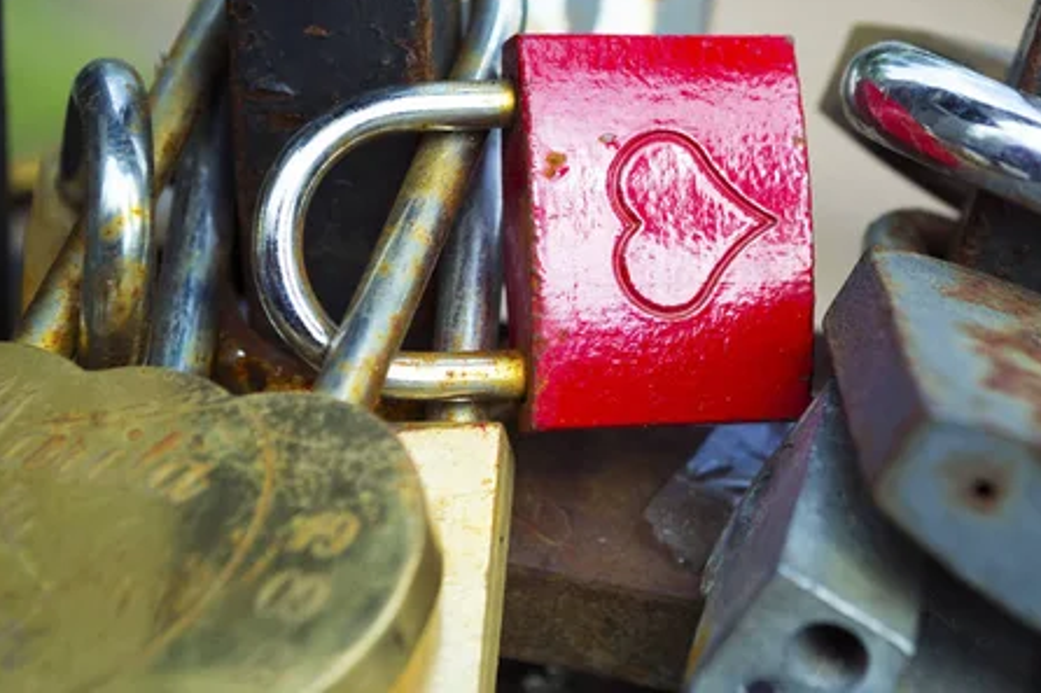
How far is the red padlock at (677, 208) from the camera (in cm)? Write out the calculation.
Opposite edges: (652, 34), (652, 426)
Real size ≈ 4.9 cm
Apparent size = 426 - 34 = 392 px
Focal length ≈ 1300 px
Distance = focal length × real size / apparent size = 1300 × 4.9 / 392 = 16.3 cm
